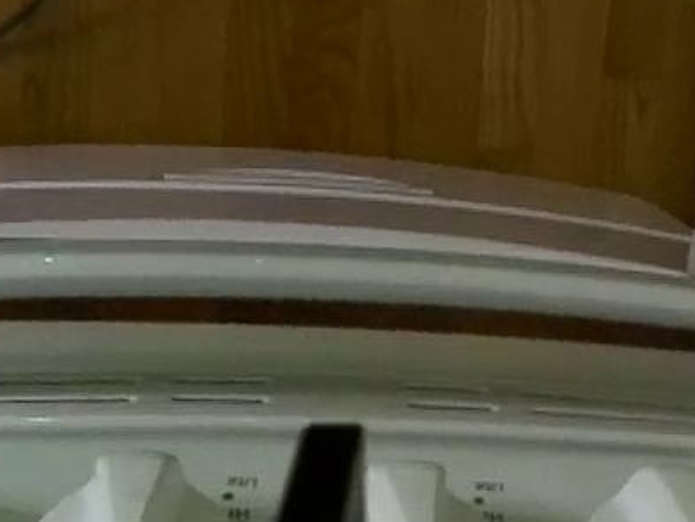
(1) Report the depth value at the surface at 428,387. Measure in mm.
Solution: 451 millimeters
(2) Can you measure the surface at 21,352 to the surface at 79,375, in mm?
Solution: 38 millimeters
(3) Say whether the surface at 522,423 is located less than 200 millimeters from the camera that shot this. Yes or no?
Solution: No
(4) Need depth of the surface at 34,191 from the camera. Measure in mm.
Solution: 862 millimeters
